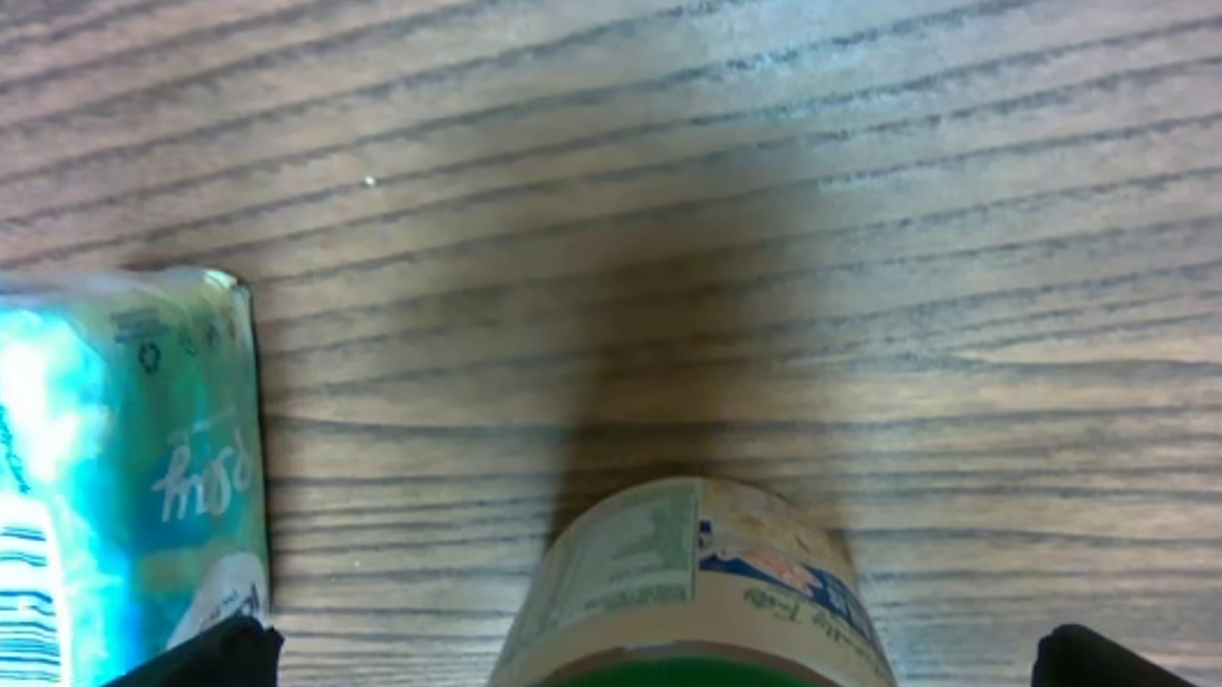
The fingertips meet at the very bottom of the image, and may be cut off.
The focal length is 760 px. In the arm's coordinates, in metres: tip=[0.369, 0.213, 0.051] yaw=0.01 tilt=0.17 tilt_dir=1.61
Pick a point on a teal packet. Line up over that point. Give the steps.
Teal packet: at (103, 483)
Spot straight below the gripper: (675, 660)
Error right in the picture ≈ -0.080 m
Error up in the picture ≈ 0.018 m
Picture right, in the arm's axes = (cos(yaw), sin(yaw)) = (cos(0.01), sin(0.01)) = (1.000, 0.010)
Picture up, in the arm's axes = (-sin(yaw), cos(yaw)) = (-0.010, 1.000)
Move = error right * picture right + error up * picture up = -0.080 * (1.000, 0.010) + 0.018 * (-0.010, 1.000) = (-0.080, 0.017) m
New position = tip + move = (0.369, 0.213) + (-0.080, 0.017) = (0.289, 0.230) m
Length of the move = sqrt((-0.080)^2 + 0.017^2) = 0.082 m
Lined up already (within 0.02 m)? 0.082 >= 0.02, so no
